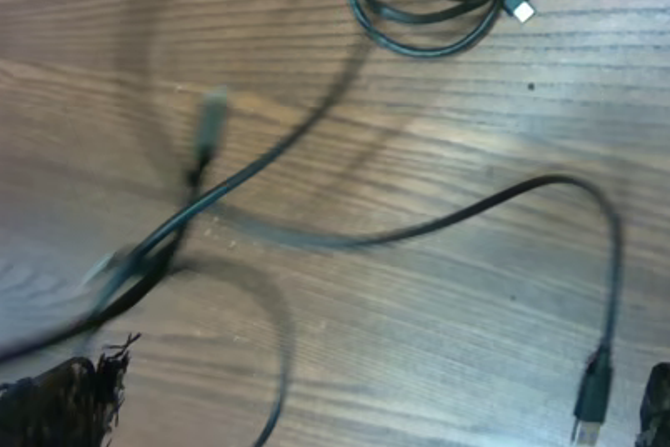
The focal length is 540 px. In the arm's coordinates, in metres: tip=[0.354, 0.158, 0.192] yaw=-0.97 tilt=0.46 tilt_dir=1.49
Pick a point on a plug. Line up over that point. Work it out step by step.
Plug: at (592, 401)
Spot straight below the gripper: (521, 209)
Offset right in the picture ≈ 0.040 m
Offset up in the picture ≈ -0.096 m
Picture right, in the arm's axes = (cos(yaw), sin(yaw)) = (cos(-0.97), sin(-0.97)) = (0.565, -0.825)
Picture up, in the arm's axes = (-sin(yaw), cos(yaw)) = (0.825, 0.565)
Move = offset right · picture right + offset up · picture up = 0.040 · (0.565, -0.825) + (-0.096) · (0.825, 0.565) = (-0.057, -0.087) m
New position = tip + move = (0.354, 0.158) + (-0.057, -0.087) = (0.297, 0.071) m
Distance to move = √((-0.057)² + (-0.087)²) = 0.104 m
Lined up before moving (within 0.02 m)? 0.104 ≥ 0.02, so no
